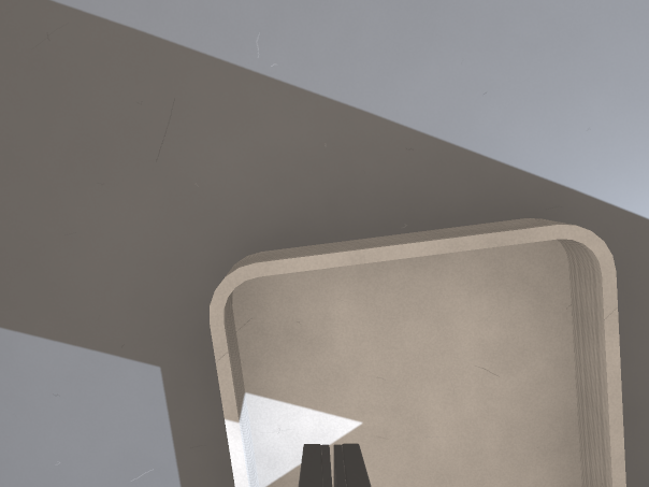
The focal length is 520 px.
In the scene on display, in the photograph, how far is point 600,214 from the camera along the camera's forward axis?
0.189 m

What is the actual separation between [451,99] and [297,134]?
0.182 ft

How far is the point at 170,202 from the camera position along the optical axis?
0.597ft

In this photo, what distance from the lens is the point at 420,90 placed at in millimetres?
181

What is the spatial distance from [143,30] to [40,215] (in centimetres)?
7.5

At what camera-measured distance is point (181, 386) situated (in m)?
0.191

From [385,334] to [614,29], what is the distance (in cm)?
13.2

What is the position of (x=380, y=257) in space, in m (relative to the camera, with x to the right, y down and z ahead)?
(0.018, 0.004, 0.164)

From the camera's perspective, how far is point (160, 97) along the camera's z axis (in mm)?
177

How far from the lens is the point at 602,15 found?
18.0cm

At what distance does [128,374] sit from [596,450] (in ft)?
0.560

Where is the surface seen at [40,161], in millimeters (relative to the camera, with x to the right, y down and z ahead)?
(-100, -29, 178)

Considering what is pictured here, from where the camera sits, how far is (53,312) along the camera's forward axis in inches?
7.30

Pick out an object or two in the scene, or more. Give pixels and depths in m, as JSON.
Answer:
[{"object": "tray", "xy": [431, 376], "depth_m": 0.192}]

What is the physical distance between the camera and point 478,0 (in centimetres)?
17.8
